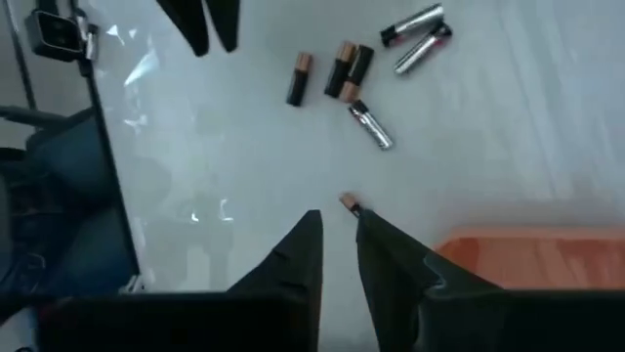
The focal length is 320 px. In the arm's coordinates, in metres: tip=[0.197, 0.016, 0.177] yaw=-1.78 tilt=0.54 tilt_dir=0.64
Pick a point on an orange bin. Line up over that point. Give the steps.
Orange bin: at (527, 258)
Going straight down, the gripper lands at: (410, 196)
Gap right in the image ≈ 0.087 m
Gap up in the image ≈ -0.045 m
Image right, in the arm's axes = (cos(yaw), sin(yaw)) = (cos(-1.78), sin(-1.78)) = (-0.208, -0.978)
Image up, in the arm's axes = (-sin(yaw), cos(yaw)) = (0.978, -0.208)
Move = gap right × image right + gap up × image up = 0.087 × (-0.208, -0.978) + (-0.045) × (0.978, -0.208) = (-0.062, -0.076) m
Target = tip + move = (0.197, 0.016) + (-0.062, -0.076) = (0.135, -0.060) m
Length of the move = √((-0.062)² + (-0.076)²) = 0.098 m
Lined up to begin with (within 0.02 m)? 0.098 ≥ 0.02, so no
